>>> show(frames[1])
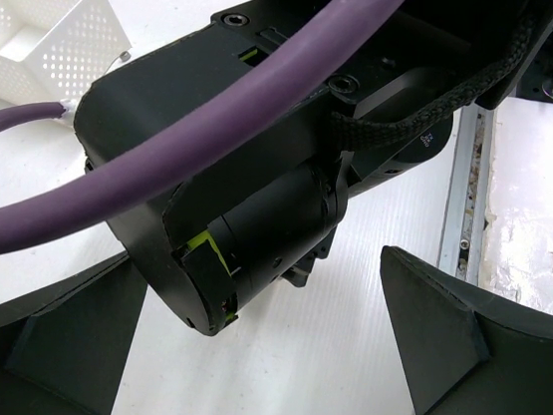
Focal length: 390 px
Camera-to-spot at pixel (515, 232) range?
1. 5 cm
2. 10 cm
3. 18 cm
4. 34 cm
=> 4.
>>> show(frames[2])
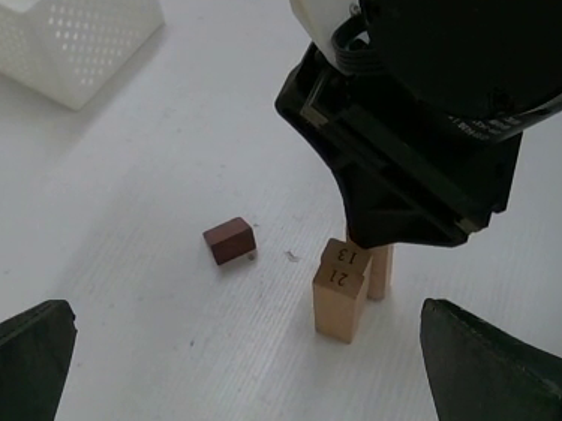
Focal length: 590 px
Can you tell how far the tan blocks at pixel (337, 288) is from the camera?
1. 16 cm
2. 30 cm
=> 2.
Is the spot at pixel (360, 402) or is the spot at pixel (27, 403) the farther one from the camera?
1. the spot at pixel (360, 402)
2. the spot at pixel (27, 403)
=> 1.
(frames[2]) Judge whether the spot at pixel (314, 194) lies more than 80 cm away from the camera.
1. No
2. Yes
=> 1.
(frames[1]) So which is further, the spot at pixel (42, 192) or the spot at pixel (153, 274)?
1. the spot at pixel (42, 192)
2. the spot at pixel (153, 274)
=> 1.
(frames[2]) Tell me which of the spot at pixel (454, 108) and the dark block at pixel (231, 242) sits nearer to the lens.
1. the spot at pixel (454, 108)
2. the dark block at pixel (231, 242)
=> 1.
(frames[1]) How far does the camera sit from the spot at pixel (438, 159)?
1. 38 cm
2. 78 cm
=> 1.
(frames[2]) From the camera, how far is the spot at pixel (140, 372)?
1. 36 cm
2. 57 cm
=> 1.
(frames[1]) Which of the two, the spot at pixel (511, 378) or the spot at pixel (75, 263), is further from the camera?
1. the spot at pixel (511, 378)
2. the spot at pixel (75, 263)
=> 2.
